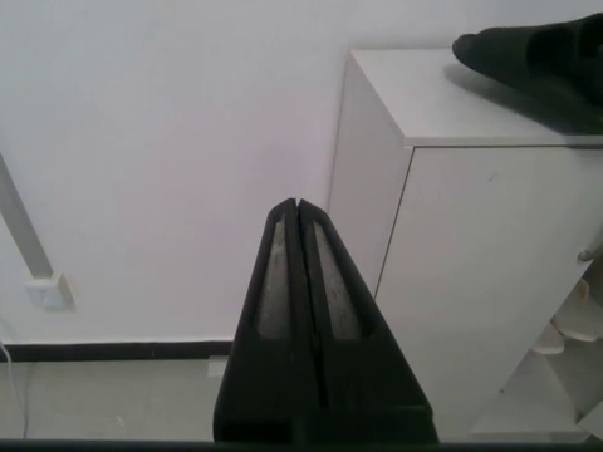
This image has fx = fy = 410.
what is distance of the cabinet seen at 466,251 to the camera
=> 17.5 inches
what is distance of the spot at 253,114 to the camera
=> 24.2 inches
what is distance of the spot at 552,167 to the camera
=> 15.3 inches
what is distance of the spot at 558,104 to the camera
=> 14.8 inches
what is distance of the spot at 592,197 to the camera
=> 16.5 inches
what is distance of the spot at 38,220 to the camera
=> 27.2 inches
